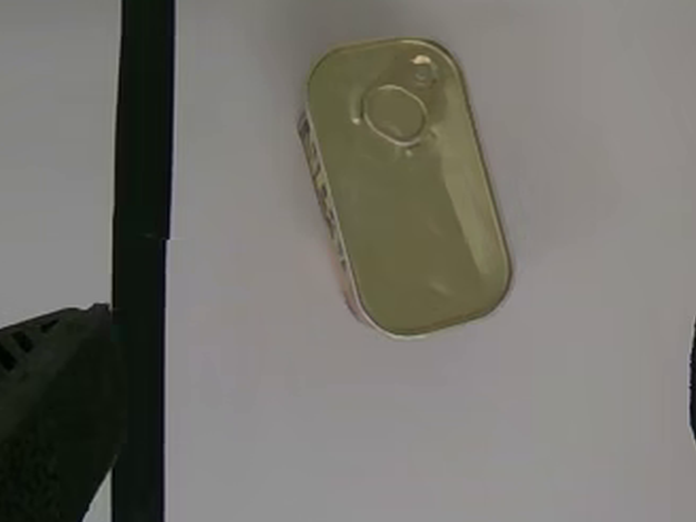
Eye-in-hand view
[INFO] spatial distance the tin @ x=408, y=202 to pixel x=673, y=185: 13.4 centimetres
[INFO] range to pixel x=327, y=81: 28.0 centimetres
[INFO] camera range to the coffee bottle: No coffee bottle visible
